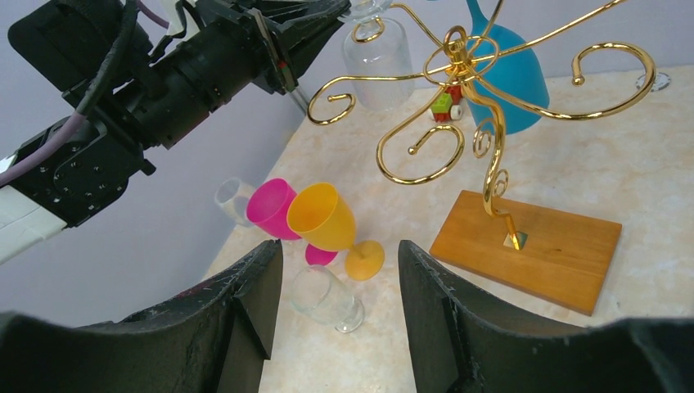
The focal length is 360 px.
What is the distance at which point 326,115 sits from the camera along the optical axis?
929 mm

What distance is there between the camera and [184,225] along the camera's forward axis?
80.6cm

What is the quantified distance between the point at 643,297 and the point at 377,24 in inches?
16.24

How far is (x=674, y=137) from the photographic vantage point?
1.559ft

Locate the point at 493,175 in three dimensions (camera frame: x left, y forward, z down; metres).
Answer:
(-0.152, 0.366, -0.024)

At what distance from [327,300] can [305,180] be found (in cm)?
38.8

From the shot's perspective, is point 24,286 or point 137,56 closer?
point 137,56

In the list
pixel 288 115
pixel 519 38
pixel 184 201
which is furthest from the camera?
pixel 288 115

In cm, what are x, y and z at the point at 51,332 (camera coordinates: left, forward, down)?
(3.1, 3.7, 1.4)

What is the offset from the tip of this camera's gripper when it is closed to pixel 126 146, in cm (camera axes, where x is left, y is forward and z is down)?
(15.8, 10.9, -5.9)

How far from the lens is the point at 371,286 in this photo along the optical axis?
566 millimetres

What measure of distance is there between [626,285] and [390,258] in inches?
12.10

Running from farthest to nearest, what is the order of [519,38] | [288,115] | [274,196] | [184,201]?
1. [288,115]
2. [184,201]
3. [274,196]
4. [519,38]

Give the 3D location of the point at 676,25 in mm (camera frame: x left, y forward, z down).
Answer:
(-468, 499, -246)

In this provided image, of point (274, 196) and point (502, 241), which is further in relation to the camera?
point (274, 196)

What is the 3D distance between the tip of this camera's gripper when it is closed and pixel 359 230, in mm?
500

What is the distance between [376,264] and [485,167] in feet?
0.80

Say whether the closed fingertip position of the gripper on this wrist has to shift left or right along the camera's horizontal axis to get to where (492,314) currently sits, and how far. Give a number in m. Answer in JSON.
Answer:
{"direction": "right", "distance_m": 0.035}

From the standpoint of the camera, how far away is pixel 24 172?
238 mm

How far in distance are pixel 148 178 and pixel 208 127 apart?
179mm

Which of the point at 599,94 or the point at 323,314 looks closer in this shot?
the point at 323,314

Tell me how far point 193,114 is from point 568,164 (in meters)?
0.52

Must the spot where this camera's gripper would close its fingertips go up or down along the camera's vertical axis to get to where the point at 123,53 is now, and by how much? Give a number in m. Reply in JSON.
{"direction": "up", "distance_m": 0.120}

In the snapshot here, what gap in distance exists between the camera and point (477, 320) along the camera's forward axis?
0.224 feet

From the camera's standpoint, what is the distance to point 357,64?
33.3 cm

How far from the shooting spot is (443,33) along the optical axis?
66.7 centimetres

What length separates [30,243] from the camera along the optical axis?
26.6cm
